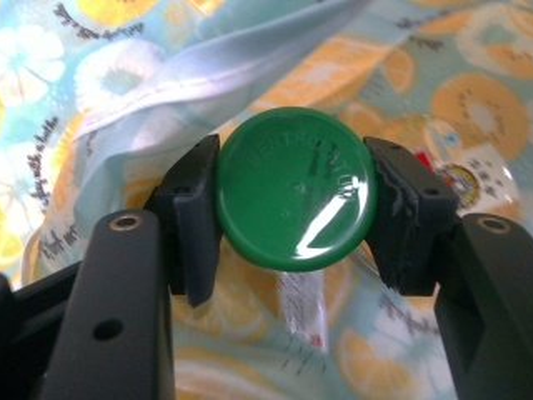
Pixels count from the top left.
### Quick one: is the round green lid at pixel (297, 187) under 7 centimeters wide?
Yes.

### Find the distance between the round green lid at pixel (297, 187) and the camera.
8 centimeters.

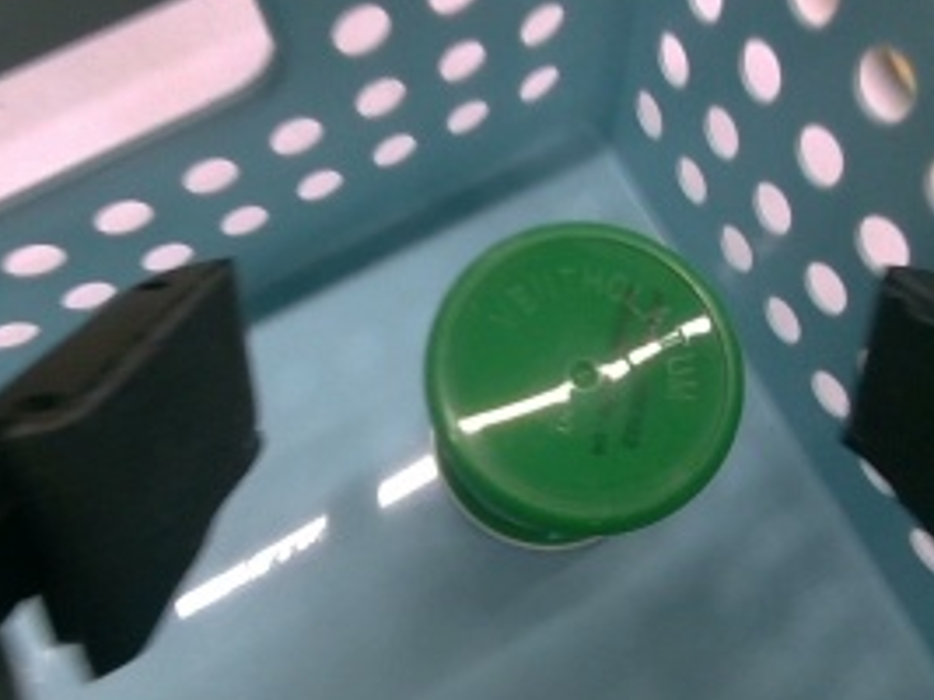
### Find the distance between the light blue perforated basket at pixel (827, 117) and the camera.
10 centimeters.

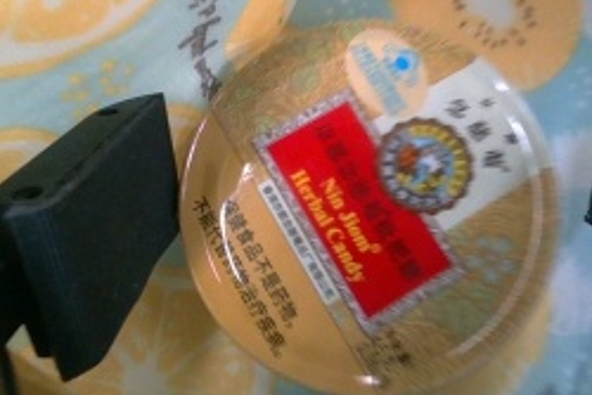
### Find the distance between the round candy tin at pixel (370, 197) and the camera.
9 centimeters.

